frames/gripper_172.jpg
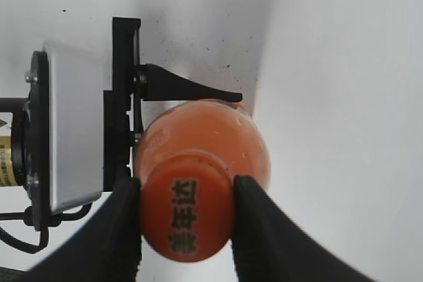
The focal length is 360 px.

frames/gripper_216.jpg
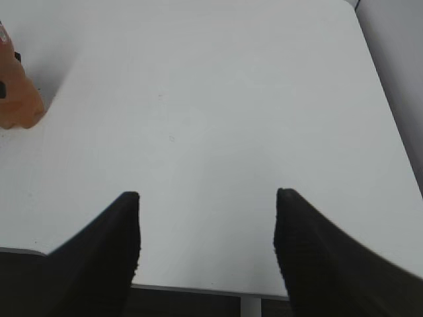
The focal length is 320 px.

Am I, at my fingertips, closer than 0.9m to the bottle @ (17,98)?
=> yes
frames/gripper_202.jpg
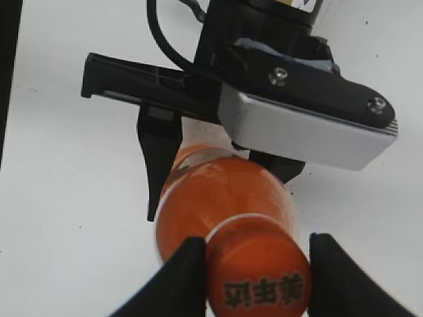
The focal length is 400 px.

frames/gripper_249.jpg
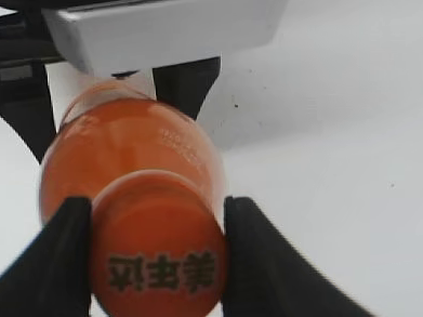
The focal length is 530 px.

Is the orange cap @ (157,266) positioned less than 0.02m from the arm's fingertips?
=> yes
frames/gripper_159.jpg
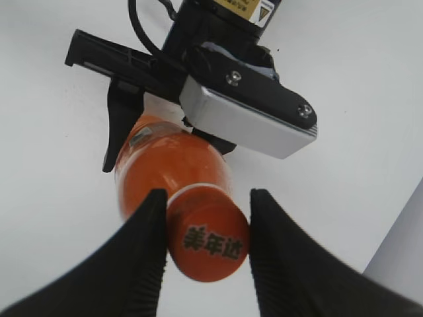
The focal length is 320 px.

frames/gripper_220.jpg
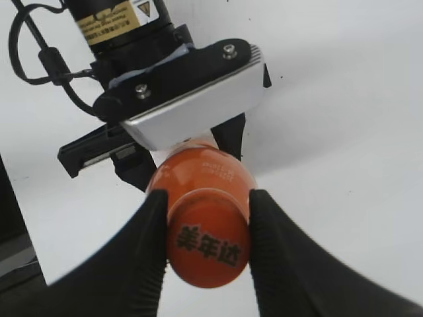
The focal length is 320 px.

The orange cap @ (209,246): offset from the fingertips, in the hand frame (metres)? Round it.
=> 0.00m left, 0.01m down, 0.01m back
